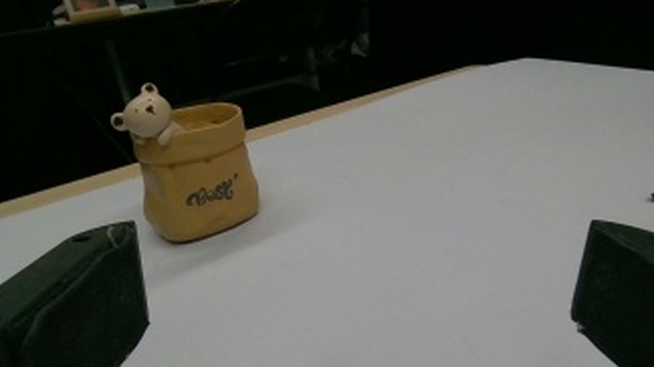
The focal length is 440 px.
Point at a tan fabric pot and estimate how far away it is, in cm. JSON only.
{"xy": [196, 170], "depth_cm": 28.9}
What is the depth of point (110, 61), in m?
1.509
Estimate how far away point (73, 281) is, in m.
0.068
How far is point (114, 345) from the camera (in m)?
0.078
